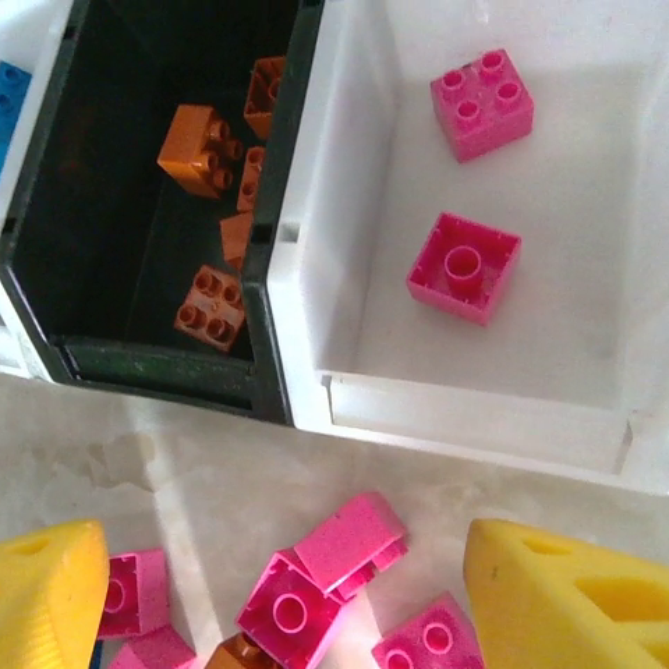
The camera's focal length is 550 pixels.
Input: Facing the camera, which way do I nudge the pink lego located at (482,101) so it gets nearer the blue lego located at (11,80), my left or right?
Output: right
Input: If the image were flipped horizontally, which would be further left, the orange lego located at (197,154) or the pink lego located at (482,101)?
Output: the pink lego
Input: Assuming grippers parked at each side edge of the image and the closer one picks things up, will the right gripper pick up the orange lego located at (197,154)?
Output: no
